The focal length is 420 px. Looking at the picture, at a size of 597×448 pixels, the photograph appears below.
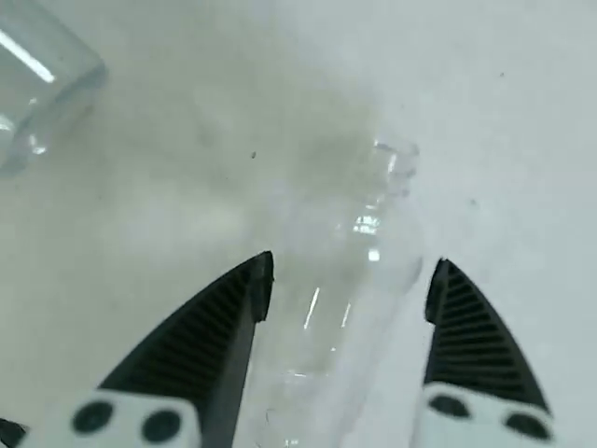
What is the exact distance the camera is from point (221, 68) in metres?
0.129

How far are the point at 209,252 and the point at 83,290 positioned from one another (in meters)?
0.053

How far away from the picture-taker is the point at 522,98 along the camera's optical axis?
13.2 centimetres

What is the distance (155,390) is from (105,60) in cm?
10.0

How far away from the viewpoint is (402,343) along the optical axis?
0.557 ft

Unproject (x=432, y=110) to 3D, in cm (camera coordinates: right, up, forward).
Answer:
(3.9, 3.6, 13.3)

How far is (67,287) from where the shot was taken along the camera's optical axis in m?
0.161

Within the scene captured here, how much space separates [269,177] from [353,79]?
4.1 centimetres

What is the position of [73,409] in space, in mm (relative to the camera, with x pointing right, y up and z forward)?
(-40, -32, 73)

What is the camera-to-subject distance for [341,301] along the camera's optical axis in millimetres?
162

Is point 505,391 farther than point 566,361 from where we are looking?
No

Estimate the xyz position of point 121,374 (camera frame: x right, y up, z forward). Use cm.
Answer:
(-3.7, -3.0, 8.4)

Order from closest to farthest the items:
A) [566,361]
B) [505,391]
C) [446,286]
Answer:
[505,391], [446,286], [566,361]

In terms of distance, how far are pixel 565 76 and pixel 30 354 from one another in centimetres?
22.2

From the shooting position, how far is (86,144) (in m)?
0.139

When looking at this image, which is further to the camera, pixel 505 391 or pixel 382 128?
pixel 382 128

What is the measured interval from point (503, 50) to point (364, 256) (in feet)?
0.259

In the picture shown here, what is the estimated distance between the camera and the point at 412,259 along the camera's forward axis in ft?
0.507

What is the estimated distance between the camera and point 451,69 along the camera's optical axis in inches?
5.06

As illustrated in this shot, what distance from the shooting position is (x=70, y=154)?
140 mm

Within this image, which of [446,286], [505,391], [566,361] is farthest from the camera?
[566,361]

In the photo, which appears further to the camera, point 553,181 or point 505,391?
point 553,181

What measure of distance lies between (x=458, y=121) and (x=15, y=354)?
19.5 centimetres
